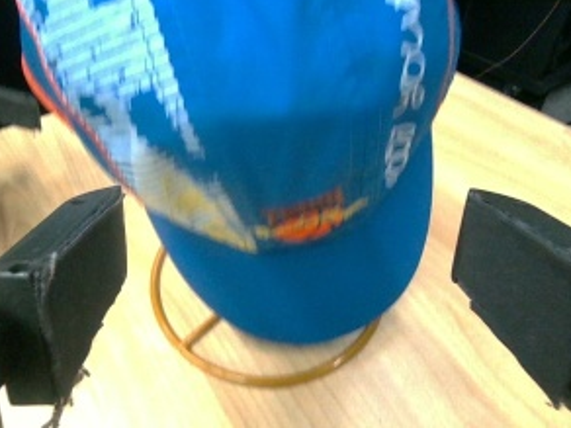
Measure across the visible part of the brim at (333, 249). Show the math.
Physical size ≈ 12.8 cm
Edge pixels: (194, 290), (427, 223)
Size in the image = √((427 - 194)² + (290 - 223)²) = 242 px
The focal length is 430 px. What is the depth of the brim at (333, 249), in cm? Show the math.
Depth = focal length × physical size / size in the image = 430 × 12.8 / 242 = 22.7 cm
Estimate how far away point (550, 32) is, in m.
1.260
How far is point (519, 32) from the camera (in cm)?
129.4
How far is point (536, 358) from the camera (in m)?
0.073
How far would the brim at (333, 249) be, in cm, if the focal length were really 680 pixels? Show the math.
Depth = focal length × physical size / size in the image = 680 × 12.8 / 242 = 36.0 cm
